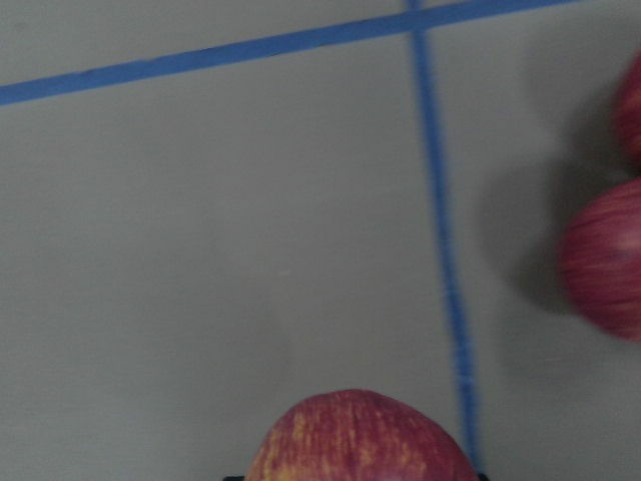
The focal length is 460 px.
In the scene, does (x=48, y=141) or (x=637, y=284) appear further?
(x=48, y=141)

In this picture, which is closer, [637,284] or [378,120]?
[637,284]

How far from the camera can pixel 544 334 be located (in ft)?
0.770

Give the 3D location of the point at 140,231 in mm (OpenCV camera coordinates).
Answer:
(-91, -5, 236)

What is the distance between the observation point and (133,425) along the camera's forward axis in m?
0.237

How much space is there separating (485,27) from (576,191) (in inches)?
3.69

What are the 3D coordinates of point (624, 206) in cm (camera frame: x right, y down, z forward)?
(12.4, -1.5, 18.9)

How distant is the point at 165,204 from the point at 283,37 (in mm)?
103

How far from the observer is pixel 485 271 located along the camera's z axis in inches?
9.18

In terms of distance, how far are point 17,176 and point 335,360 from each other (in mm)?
187

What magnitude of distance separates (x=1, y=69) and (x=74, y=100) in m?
0.041

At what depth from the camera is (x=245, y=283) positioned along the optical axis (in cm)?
23.6

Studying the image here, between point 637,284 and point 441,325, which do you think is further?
point 441,325

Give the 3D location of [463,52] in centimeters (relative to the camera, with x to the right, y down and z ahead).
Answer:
(7.1, -9.5, 23.1)

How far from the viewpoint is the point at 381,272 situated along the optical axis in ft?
0.769

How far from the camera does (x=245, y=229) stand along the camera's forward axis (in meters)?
0.236

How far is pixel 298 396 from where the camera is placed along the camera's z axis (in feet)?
0.775

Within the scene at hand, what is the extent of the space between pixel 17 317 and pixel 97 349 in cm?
4.4

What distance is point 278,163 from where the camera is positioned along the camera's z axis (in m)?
0.235

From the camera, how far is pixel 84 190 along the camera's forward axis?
236 mm
